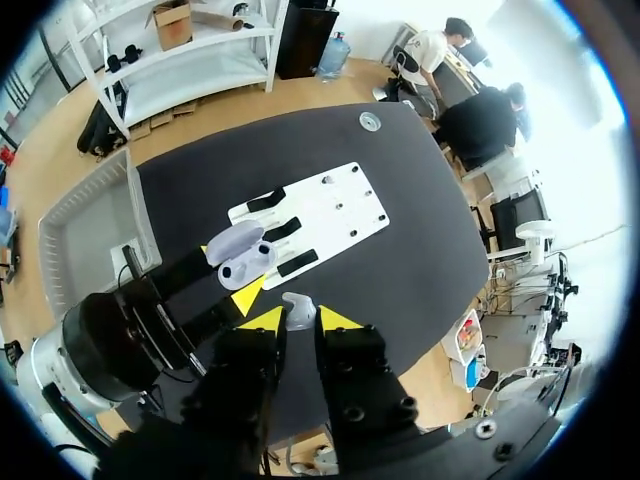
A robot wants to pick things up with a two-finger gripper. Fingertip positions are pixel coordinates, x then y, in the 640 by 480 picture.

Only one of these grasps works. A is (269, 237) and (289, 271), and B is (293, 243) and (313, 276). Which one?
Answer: B

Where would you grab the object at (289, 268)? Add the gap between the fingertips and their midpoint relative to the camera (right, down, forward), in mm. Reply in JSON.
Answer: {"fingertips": [[289, 253], [300, 274]], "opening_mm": 41, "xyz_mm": [-21, 53, 364]}

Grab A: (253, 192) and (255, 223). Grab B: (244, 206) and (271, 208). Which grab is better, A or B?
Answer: A

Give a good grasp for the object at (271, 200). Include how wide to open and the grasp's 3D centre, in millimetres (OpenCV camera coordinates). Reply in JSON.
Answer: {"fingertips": [[260, 193], [270, 214]], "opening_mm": 45, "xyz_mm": [-76, -53, 374]}

